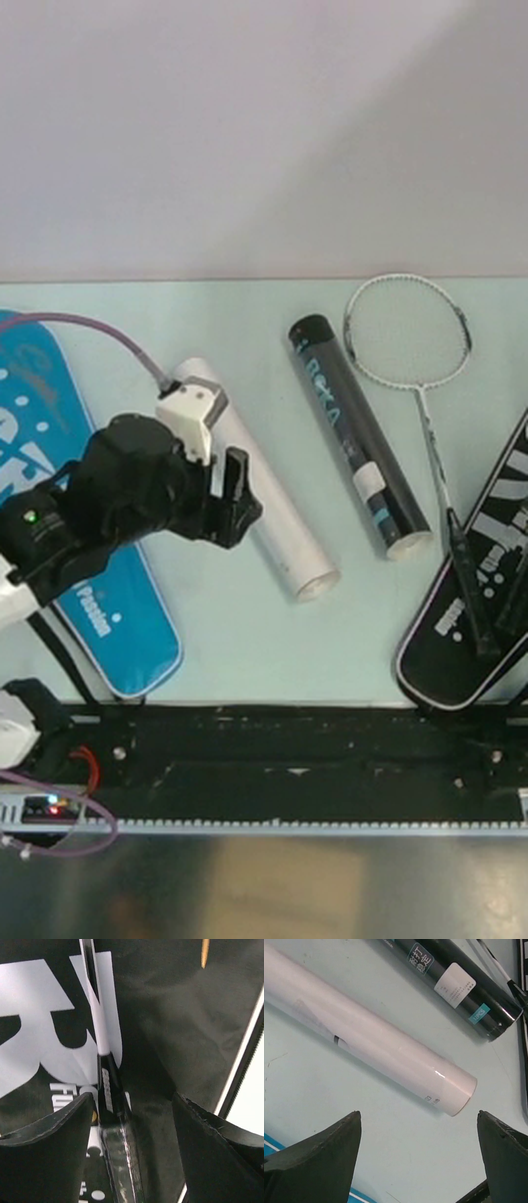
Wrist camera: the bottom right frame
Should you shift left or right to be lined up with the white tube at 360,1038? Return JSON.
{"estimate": "left"}
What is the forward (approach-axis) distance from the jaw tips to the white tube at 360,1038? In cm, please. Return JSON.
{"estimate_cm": 15.8}
